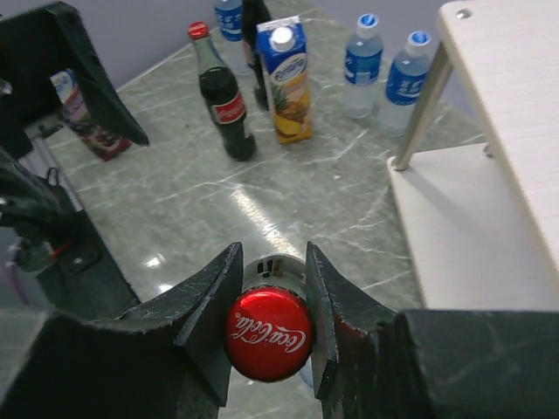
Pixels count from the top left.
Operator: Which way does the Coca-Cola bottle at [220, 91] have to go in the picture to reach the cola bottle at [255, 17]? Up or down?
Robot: Up.
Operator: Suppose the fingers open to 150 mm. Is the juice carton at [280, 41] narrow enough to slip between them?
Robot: Yes.
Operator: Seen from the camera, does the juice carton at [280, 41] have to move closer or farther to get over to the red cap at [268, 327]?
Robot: Closer.
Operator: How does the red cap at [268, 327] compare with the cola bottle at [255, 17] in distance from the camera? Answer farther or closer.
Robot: Closer.
